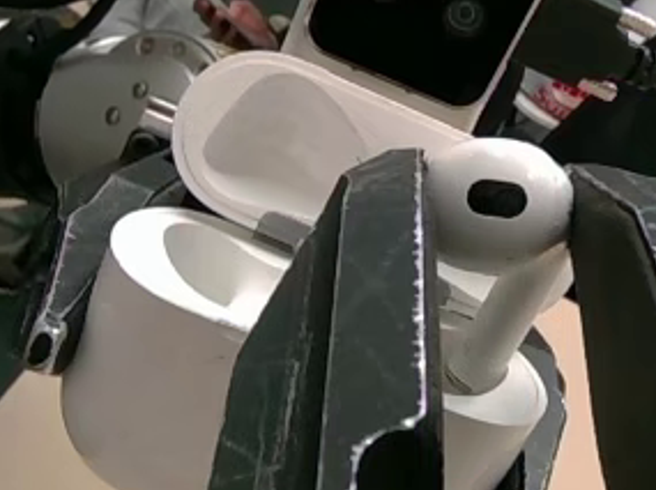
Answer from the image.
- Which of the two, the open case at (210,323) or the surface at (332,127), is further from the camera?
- From the camera's viewpoint, the farther of the open case at (210,323) and the surface at (332,127) is the surface at (332,127).
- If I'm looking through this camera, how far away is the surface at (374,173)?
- The camera sees the surface at (374,173) at a depth of 88 mm.
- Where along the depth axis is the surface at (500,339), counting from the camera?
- From the viewpoint of this photo, the surface at (500,339) is 114 mm away.
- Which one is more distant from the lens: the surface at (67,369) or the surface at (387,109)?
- Of the surface at (67,369) and the surface at (387,109), the camera is farther from the surface at (387,109).
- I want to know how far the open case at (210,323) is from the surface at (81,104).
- A string stretched from the open case at (210,323) to the surface at (81,104) would measure 196 mm.
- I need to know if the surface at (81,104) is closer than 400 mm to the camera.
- yes
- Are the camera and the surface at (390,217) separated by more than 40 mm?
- yes
